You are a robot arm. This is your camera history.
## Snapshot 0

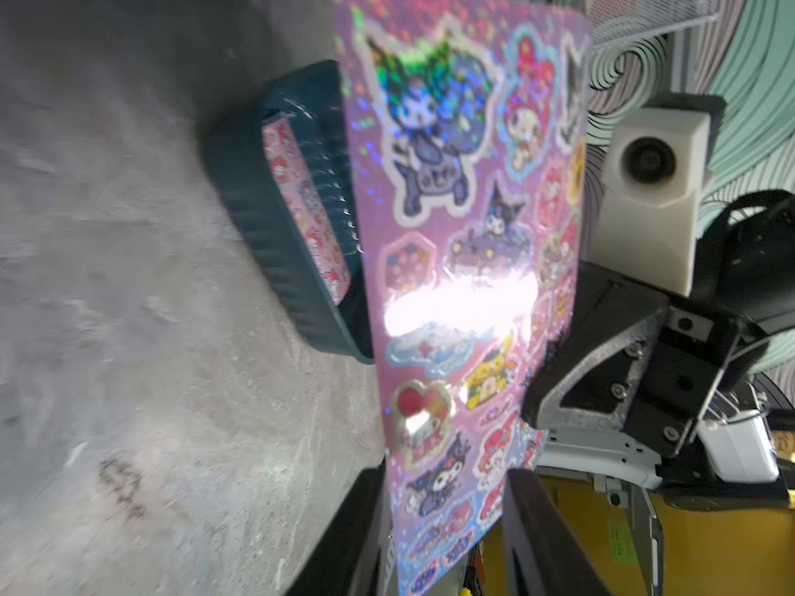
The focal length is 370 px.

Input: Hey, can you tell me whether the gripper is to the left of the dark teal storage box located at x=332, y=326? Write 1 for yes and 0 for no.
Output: 0
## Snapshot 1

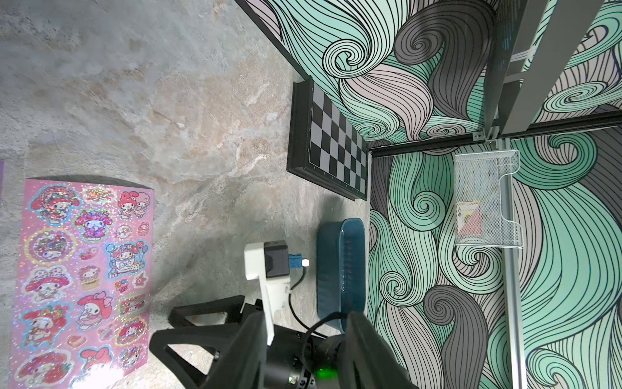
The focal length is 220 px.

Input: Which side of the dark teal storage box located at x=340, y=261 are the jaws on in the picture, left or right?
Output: left
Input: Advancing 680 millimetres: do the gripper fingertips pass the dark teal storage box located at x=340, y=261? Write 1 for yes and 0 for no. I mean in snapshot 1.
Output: 1
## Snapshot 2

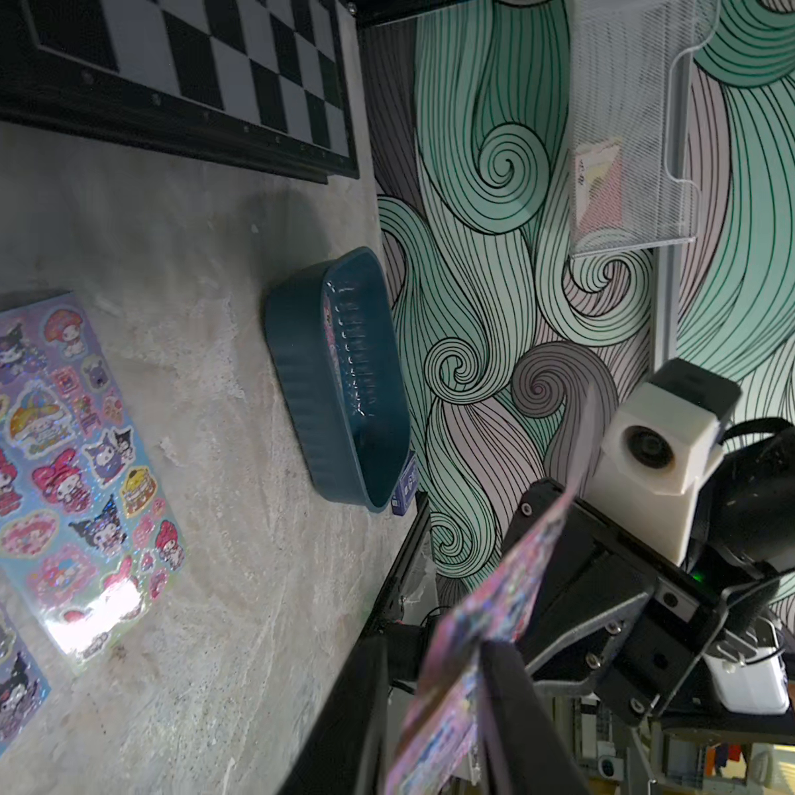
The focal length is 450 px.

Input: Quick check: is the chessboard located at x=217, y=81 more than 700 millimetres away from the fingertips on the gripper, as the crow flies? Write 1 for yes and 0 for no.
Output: 0
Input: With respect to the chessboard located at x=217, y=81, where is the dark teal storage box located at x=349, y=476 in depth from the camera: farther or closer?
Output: farther
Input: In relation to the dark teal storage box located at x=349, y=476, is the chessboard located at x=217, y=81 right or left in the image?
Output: left
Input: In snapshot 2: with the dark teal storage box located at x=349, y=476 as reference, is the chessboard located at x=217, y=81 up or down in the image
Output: up
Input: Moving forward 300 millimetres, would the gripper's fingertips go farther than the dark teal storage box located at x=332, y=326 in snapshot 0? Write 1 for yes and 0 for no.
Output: 1
